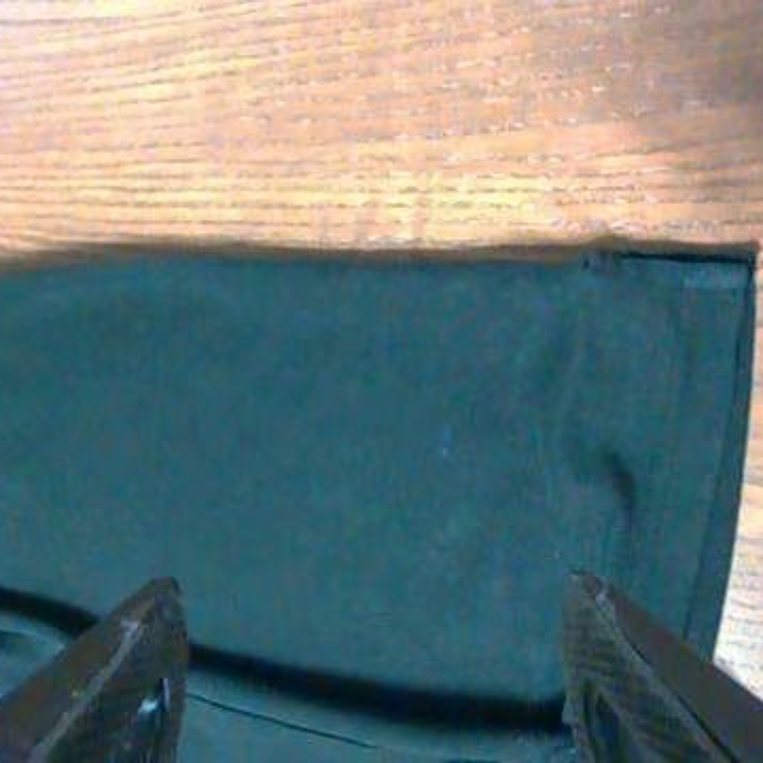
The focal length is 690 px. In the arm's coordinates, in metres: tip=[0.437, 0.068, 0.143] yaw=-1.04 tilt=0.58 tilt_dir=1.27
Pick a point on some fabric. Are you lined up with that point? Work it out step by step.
Fabric: pixel (348, 441)
Going straight down, the gripper lands at: (549, 479)
Offset right in the image ~ -0.075 m
Offset up in the image ~ 0.009 m
Image right, in the arm's axes = (cos(yaw), sin(yaw)) = (cos(-1.04), sin(-1.04)) = (0.506, -0.862)
Image up, in the arm's axes = (-sin(yaw), cos(yaw)) = (0.862, 0.506)
Move = offset right * image right + offset up * image up = -0.075 * (0.506, -0.862) + 0.009 * (0.862, 0.506) = (-0.030, 0.069) m
Goal = tip + move = (0.437, 0.068) + (-0.030, 0.069) = (0.407, 0.137) m
Length of the move = sqrt((-0.030)**2 + 0.069**2) = 0.075 m
Lined up (within 0.02 m)? 0.075 >= 0.02, so no
